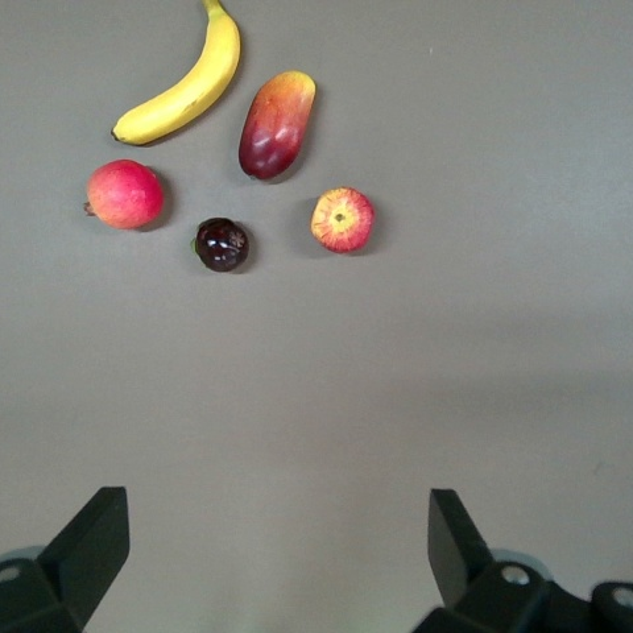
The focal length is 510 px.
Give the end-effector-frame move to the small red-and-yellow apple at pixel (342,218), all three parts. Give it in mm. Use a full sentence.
Relative to the gripper's fingertips, the small red-and-yellow apple at pixel (342,218) is positioned 43 mm to the right, 137 mm up and 382 mm forward.

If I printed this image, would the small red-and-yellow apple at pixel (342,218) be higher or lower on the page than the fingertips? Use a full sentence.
In the image, the small red-and-yellow apple at pixel (342,218) appears higher than the fingertips.

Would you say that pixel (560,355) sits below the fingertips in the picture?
No.

